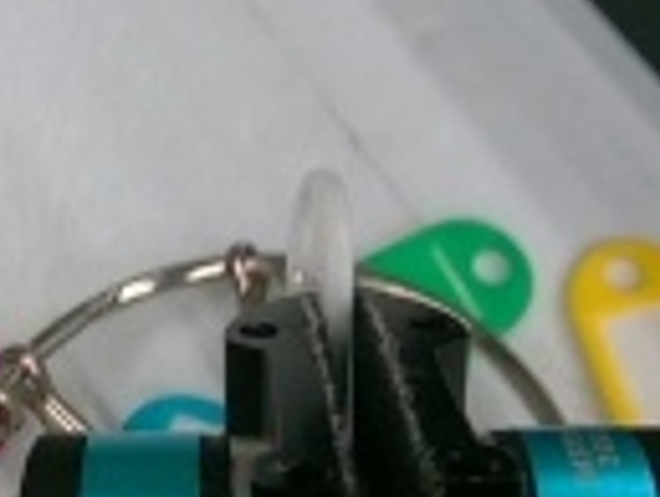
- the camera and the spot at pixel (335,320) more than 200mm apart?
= no
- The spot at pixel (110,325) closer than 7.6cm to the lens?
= no
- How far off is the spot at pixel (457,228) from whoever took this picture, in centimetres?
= 19.1
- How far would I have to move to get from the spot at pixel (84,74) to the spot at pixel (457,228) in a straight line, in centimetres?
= 7.2
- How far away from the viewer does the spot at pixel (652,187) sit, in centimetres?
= 19.7
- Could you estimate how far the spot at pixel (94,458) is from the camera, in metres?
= 0.087
